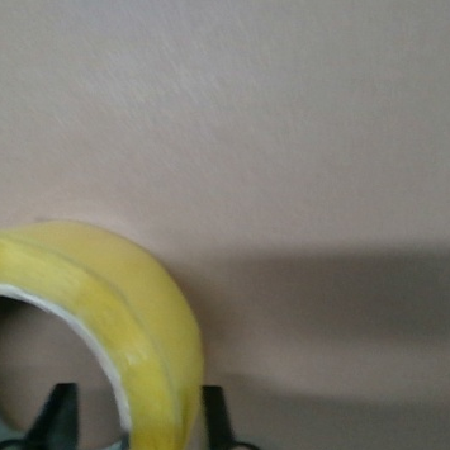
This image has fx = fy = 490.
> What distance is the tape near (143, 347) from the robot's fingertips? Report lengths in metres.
Approximately 0.040m.
